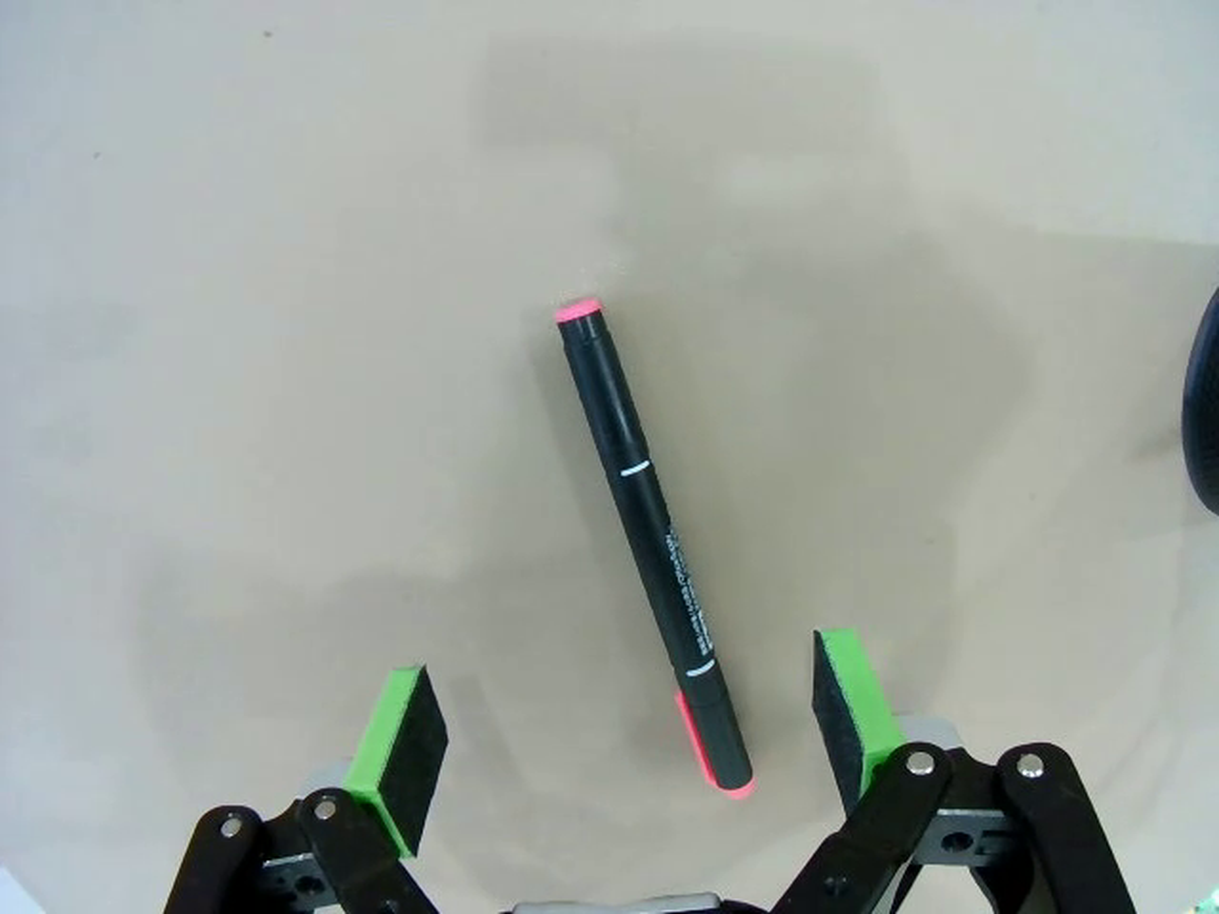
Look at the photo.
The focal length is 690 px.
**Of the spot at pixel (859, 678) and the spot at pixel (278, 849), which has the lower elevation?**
Of the spot at pixel (859, 678) and the spot at pixel (278, 849), the spot at pixel (859, 678) is lower.

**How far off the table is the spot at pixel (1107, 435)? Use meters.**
Measured up from the table, the spot at pixel (1107, 435) is at 0.000 meters.

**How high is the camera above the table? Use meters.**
The lens's height over the table is 0.140 meters.

